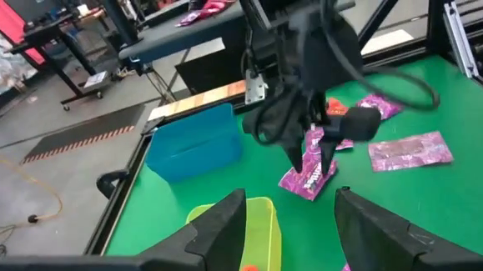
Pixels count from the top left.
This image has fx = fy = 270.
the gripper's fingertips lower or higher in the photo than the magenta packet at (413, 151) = lower
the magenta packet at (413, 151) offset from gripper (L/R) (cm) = 22 right
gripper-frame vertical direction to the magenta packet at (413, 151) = down
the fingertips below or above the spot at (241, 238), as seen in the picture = above
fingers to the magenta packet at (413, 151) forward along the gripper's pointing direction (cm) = 30
